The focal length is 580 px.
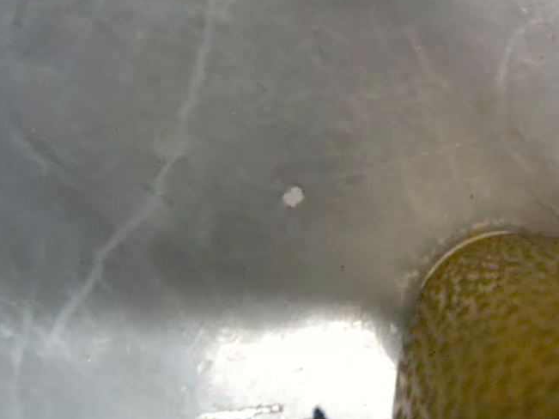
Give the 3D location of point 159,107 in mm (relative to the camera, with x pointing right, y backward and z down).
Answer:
(-25, -136, -22)

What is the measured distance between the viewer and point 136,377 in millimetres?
152

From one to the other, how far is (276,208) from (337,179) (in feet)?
0.05

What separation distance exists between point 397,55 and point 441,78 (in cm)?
1.2

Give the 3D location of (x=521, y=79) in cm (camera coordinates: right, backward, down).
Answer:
(5.8, -12.9, -2.9)

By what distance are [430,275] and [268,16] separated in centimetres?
6.9

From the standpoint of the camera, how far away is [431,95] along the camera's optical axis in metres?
0.13

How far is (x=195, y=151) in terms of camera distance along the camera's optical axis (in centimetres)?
13.8

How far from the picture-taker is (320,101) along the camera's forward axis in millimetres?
133

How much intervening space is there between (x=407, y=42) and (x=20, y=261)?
3.85 inches

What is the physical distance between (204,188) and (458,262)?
0.201 feet

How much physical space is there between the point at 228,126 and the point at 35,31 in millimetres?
44

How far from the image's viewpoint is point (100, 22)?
132 mm

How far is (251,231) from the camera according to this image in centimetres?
14.2

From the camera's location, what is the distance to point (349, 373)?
0.490 feet

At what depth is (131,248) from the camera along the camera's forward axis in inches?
5.67

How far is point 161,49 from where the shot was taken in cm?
13.2

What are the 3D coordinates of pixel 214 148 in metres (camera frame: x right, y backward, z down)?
(-0.014, -0.137, -0.014)
